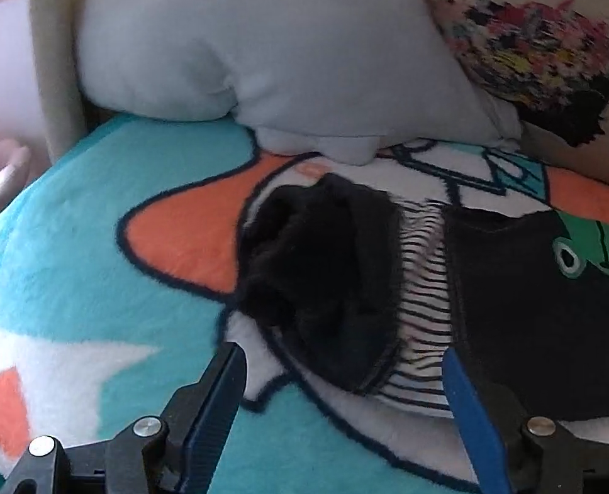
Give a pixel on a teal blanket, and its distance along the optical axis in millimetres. (109, 303), 200 mm
